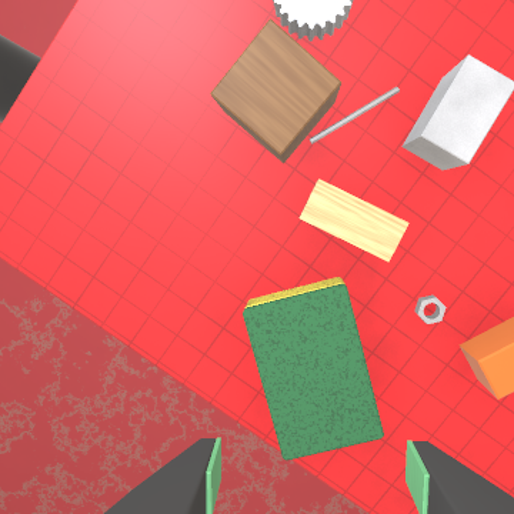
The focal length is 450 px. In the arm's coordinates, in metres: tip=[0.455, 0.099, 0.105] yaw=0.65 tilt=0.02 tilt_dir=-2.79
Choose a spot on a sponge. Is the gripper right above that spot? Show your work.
Sponge: pixel (313, 369)
Spot straight below the gripper: (307, 356)
Error right in the image ≈ 0.004 m
Error up in the image ≈ -0.008 m
Image right, in the arm's axes = (cos(yaw), sin(yaw)) = (cos(0.65), sin(0.65)) = (0.796, 0.605)
Image up, in the arm's axes = (-sin(yaw), cos(yaw)) = (-0.605, 0.796)
Move = error right × image right + error up × image up = 0.004 × (0.796, 0.605) + (-0.008) × (-0.605, 0.796) = (0.008, -0.004) m
Goal = tip + move = (0.455, 0.099) + (0.008, -0.004) = (0.463, 0.095) m
Length of the move = √(0.008² + (-0.004)²) = 0.009 m
Lined up (within 0.02 m)? 0.009 < 0.02, so yes
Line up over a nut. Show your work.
Nut: pixel (436, 314)
Spot straight below the gripper: (307, 356)
Error right in the image ≈ 0.084 m
Error up in the image ≈ 0.019 m
Image right, in the arm's axes = (cos(yaw), sin(yaw)) = (cos(0.65), sin(0.65)) = (0.796, 0.605)
Image up, in the arm's axes = (-sin(yaw), cos(yaw)) = (-0.605, 0.796)
Move = error right × image right + error up × image up = 0.084 × (0.796, 0.605) + 0.019 × (-0.605, 0.796) = (0.055, 0.066) m
Goal = tip + move = (0.455, 0.099) + (0.055, 0.066) = (0.510, 0.165) m
Length of the move = √(0.055² + 0.066²) = 0.086 m
Already lined up (within 0.02 m)? 0.086 ≥ 0.02, so no
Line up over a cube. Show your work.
Cube: pixel (277, 92)
Spot straight below the gripper: (307, 356)
Error right in the image ≈ -0.017 m
Error up in the image ≈ 0.149 m
Image right, in the arm's axes = (cos(yaw), sin(yaw)) = (cos(0.65), sin(0.65)) = (0.796, 0.605)
Image up, in the arm's axes = (-sin(yaw), cos(yaw)) = (-0.605, 0.796)
Move = error right × image right + error up × image up = -0.017 × (0.796, 0.605) + 0.149 × (-0.605, 0.796) = (-0.104, 0.108) m
Goal = tip + move = (0.455, 0.099) + (-0.104, 0.108) = (0.351, 0.207) m
Length of the move = √((-0.104)² + 0.108²) = 0.150 m
Already lined up (within 0.02 m)? 0.150 ≥ 0.02, so no
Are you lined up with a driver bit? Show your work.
Driver bit: pixel (354, 114)
Spot straight below the gripper: (307, 356)
Error right in the image ≈ 0.029 m
Error up in the image ≈ 0.147 m
Image right, in the arm's axes = (cos(yaw), sin(yaw)) = (cos(0.65), sin(0.65)) = (0.796, 0.605)
Image up, in the arm's axes = (-sin(yaw), cos(yaw)) = (-0.605, 0.796)
Move = error right × image right + error up × image up = 0.029 × (0.796, 0.605) + 0.147 × (-0.605, 0.796) = (-0.066, 0.135) m
Goal = tip + move = (0.455, 0.099) + (-0.066, 0.135) = (0.389, 0.234) m
Length of the move = √((-0.066)² + 0.135²) = 0.150 m
Lined up (within 0.02 m)? 0.150 ≥ 0.02, so no
